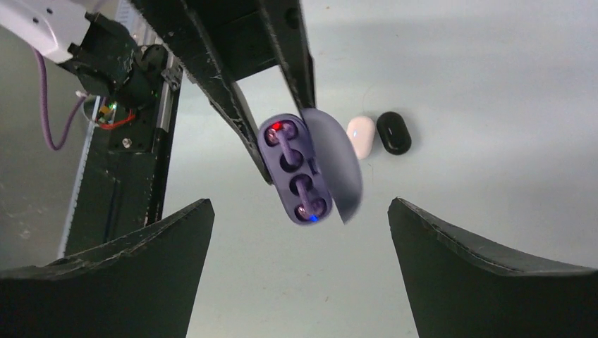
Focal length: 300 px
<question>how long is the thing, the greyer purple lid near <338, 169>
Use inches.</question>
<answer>The estimate for the length of the greyer purple lid near <338, 169> is 2.1 inches.</answer>
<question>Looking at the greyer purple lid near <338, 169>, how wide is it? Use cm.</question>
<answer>The span of the greyer purple lid near <338, 169> from edge to edge is 1.9 centimetres.</answer>
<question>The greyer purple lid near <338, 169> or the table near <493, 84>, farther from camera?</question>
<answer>Comparing the greyer purple lid near <338, 169> with the table near <493, 84>, the object at greater depth is the table.</answer>
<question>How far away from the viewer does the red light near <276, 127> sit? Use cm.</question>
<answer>The distance from the camera to the red light near <276, 127> is 15.8 centimetres.</answer>
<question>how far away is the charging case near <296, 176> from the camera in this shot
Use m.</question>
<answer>Along the camera's viewing axis, the charging case near <296, 176> is 0.163 metres out.</answer>
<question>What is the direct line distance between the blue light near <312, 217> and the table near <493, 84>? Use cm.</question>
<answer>Going straight from the blue light near <312, 217> to the table near <493, 84> covers 43.8 centimetres.</answer>
